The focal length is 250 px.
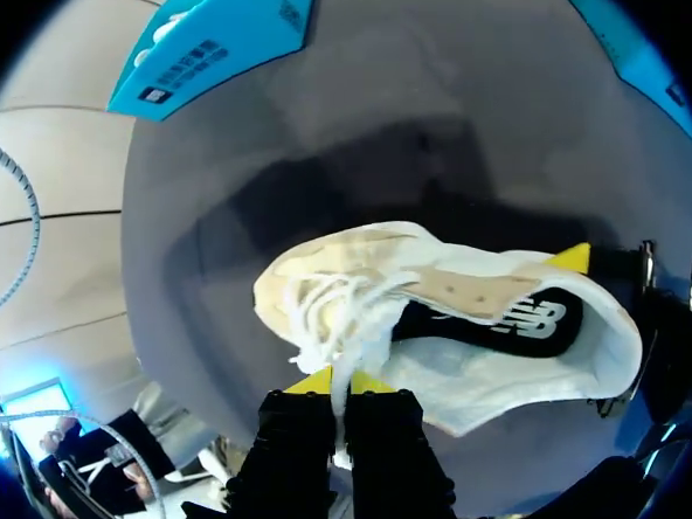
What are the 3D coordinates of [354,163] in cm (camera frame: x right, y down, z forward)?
(0.8, -8.8, 21.5)

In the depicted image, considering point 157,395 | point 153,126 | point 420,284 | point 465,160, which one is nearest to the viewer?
point 420,284

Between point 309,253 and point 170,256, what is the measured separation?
32.3 cm

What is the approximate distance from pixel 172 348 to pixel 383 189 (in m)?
0.483

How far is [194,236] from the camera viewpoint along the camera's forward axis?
0.311m

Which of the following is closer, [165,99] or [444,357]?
[444,357]

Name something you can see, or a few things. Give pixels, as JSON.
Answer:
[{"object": "sneaker", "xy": [472, 325]}]

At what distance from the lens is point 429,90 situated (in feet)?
0.591

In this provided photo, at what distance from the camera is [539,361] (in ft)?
0.408

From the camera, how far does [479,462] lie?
0.186 meters

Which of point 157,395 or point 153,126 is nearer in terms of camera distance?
point 153,126

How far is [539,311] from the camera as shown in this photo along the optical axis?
13.4 cm

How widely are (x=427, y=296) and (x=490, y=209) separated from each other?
124mm

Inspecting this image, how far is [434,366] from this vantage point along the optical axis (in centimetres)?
14.7

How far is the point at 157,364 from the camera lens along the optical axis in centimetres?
43.8

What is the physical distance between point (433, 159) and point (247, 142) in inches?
8.41

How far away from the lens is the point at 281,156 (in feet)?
0.798

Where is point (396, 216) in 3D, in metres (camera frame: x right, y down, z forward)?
(0.043, -0.037, 0.206)
